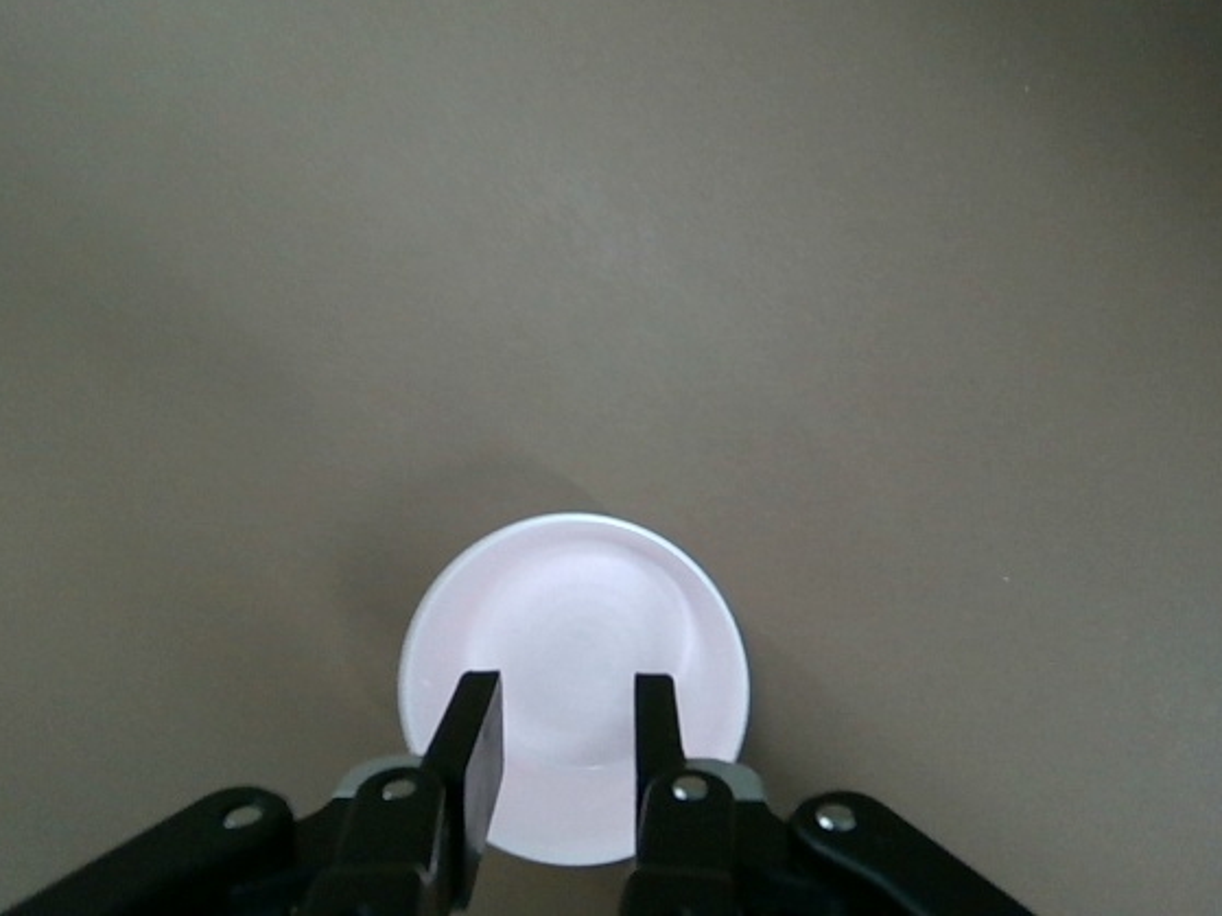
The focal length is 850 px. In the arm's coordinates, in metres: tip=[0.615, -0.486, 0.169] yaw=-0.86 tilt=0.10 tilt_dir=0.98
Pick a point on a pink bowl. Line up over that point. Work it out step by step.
Pink bowl: at (569, 600)
Where the gripper would land: (605, 564)
Offset right in the picture ≈ -0.014 m
Offset up in the picture ≈ -0.015 m
Picture right, in the arm's axes = (cos(yaw), sin(yaw)) = (cos(-0.86), sin(-0.86)) = (0.652, -0.758)
Picture up, in the arm's axes = (-sin(yaw), cos(yaw)) = (0.758, 0.652)
Move = offset right × picture right + offset up × picture up = -0.014 × (0.652, -0.758) + (-0.015) × (0.758, 0.652) = (-0.020, 0.001) m
New position = tip + move = (0.615, -0.486) + (-0.020, 0.001) = (0.595, -0.485) m
Length of the move = √((-0.020)² + 0.001²) = 0.02002 m
Lined up before moving (within 0.02 m)? 0.02002 ≥ 0.02, so no
